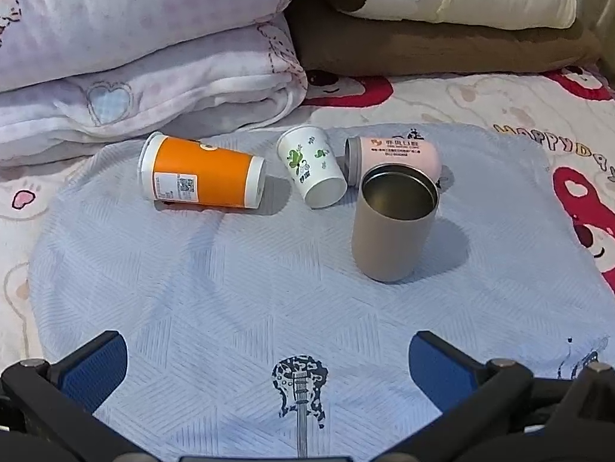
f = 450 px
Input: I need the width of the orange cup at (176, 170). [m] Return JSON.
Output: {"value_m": 0.069}
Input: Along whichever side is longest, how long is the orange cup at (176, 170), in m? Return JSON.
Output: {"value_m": 0.145}
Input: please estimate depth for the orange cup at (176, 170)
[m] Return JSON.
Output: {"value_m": 0.492}
